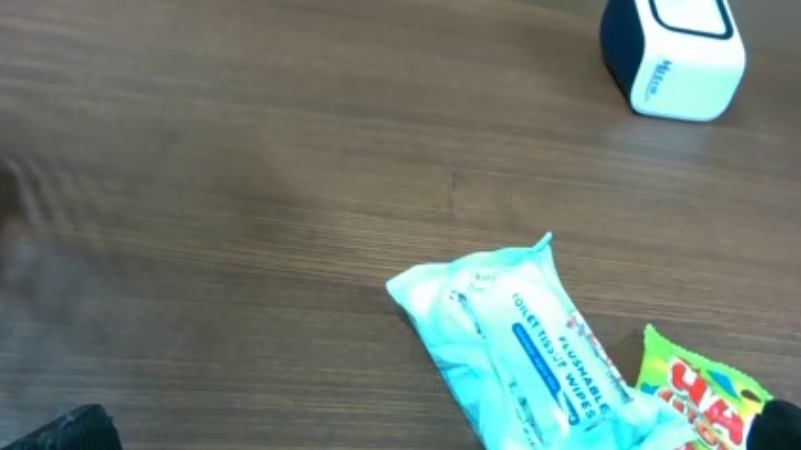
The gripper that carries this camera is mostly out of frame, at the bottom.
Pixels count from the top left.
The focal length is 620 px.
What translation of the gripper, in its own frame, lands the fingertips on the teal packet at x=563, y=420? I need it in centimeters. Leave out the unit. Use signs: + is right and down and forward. [+4.6, +9.0, +9.7]
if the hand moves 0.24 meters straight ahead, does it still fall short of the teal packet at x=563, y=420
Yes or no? no
